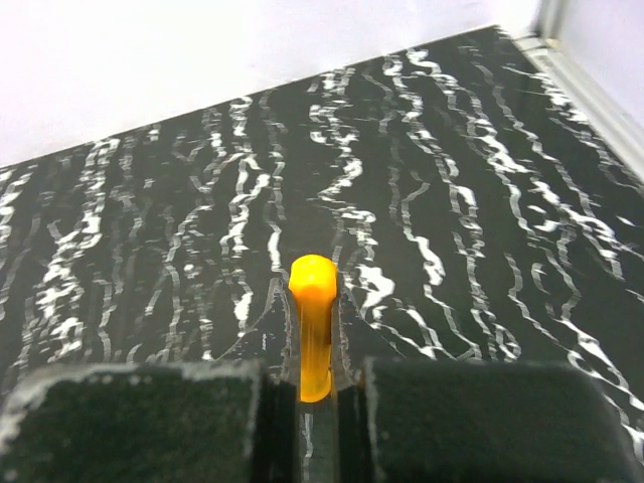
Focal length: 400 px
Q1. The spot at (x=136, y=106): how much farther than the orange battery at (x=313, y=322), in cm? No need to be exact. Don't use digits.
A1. Forty-four centimetres

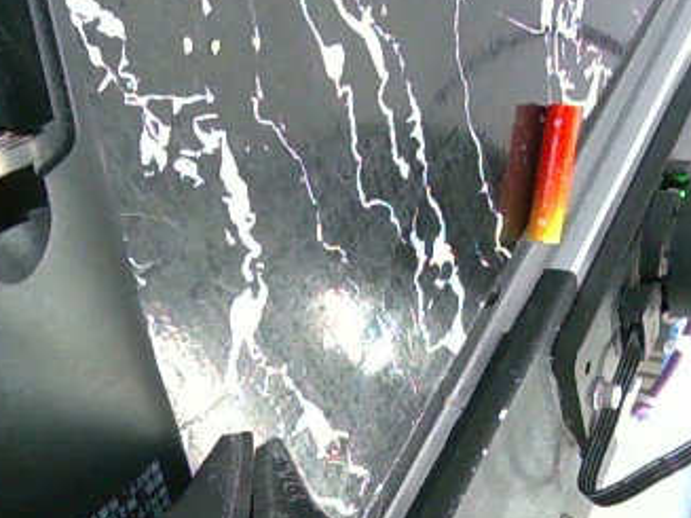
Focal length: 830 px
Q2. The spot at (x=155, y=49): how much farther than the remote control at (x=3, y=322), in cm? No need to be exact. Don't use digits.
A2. Four centimetres

